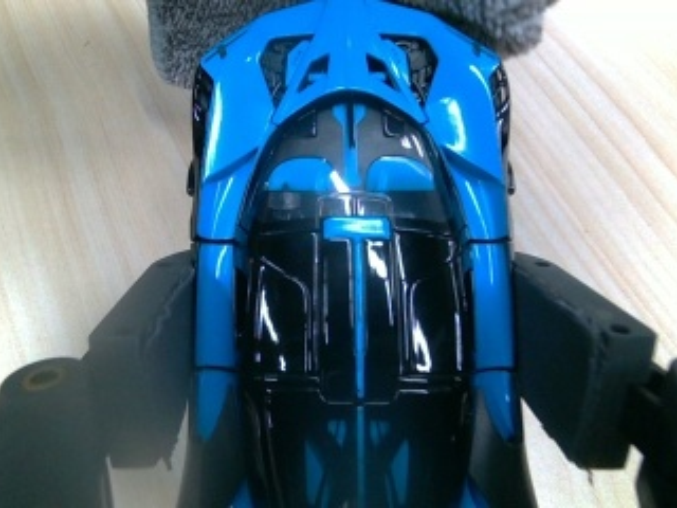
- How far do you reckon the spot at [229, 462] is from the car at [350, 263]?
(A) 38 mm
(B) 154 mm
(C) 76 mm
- (A)
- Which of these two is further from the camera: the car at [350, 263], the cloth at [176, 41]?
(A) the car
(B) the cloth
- (B)
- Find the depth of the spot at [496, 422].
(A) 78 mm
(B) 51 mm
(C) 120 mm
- (A)
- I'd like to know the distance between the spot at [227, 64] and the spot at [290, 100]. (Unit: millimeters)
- 14 mm
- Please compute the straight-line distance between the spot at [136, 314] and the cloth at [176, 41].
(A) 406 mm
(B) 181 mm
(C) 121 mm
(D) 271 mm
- (C)
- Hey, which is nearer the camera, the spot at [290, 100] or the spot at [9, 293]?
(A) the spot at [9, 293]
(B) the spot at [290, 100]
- (B)
